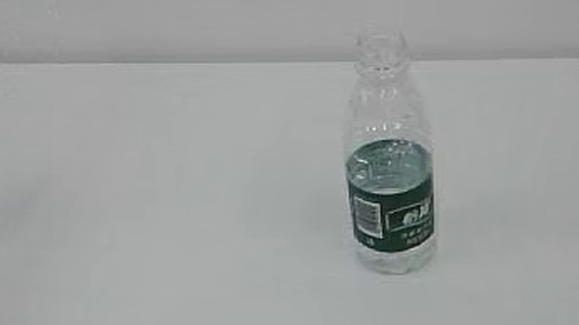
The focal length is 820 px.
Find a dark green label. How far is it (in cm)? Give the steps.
Position in the image: (391, 224)
Opposite edges: (352, 218), (432, 213)
Size in pixels = √((432 − 352)² + (218 − 213)²) = 80 px
Actual size ≈ 5.5 cm
Distance from the camera = focal length × actual size ÷ size in pixels = 820 × 5.5 ÷ 80 = 56.4 cm
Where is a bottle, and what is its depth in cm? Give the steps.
Position in the image: (386, 135)
Opposite edges: (346, 154), (431, 151)
Size in pixels = √((431 − 346)² + (154 − 151)²) = 85 px
Actual size ≈ 5.6 cm
Distance from the camera = focal length × actual size ÷ size in pixels = 820 × 5.6 ÷ 85 = 54.0 cm
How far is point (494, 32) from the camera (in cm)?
80.0
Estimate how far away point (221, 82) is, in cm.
79.1
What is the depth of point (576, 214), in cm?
62.0
